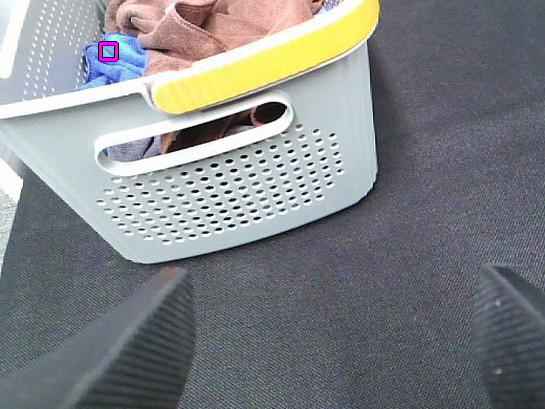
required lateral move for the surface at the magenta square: left
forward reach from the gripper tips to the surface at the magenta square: 0.393 metres
